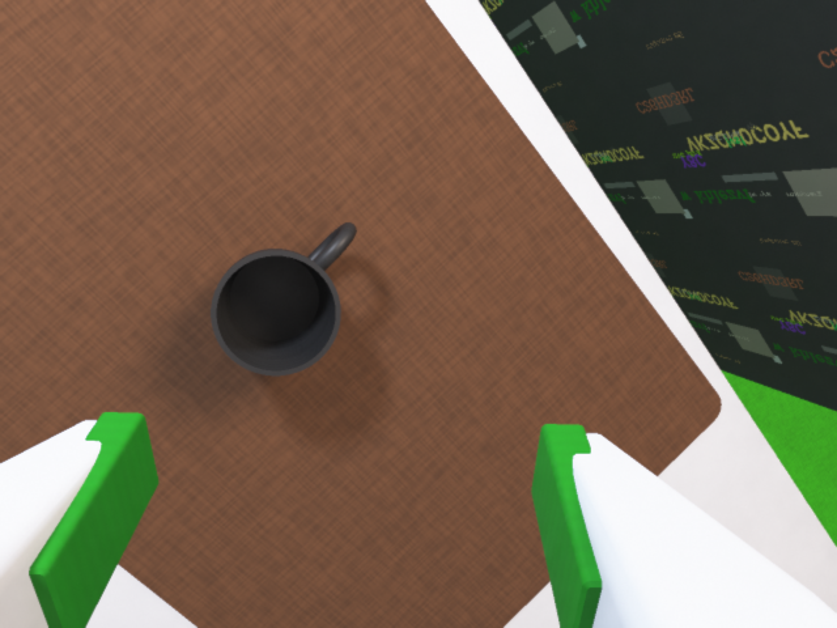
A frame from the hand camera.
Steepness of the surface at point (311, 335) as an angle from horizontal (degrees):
85°
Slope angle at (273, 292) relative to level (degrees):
0°
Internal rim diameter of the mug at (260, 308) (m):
0.071 metres
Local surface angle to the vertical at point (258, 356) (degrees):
3°
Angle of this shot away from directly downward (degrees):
16°
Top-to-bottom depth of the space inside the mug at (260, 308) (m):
0.068 metres
